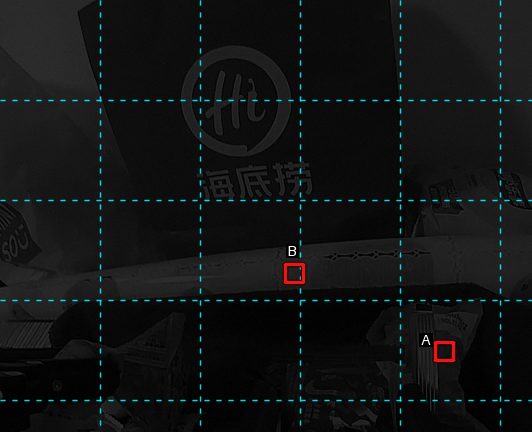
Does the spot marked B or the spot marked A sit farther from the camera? the spot marked B
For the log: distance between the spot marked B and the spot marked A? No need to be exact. 0.12 m
